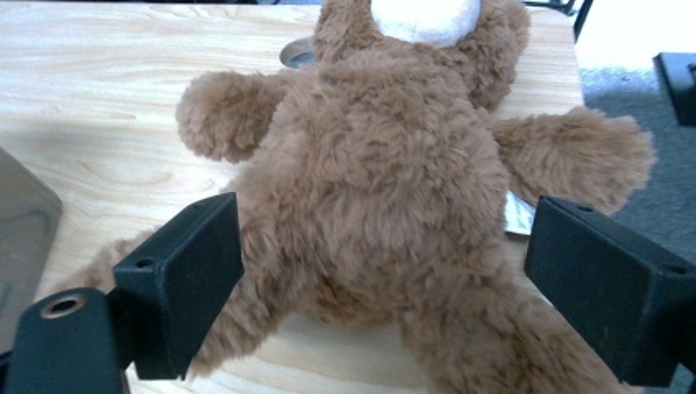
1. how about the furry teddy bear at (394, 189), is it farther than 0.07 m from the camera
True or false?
True.
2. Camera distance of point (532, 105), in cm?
Its depth is about 28.7 cm.
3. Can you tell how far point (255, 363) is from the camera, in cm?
It's about 20.7 cm away.
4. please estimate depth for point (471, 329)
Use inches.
Its depth is about 5.6 in.
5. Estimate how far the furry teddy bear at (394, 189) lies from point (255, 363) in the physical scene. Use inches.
Roughly 5.4 in.
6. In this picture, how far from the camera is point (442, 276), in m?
About 0.152 m.
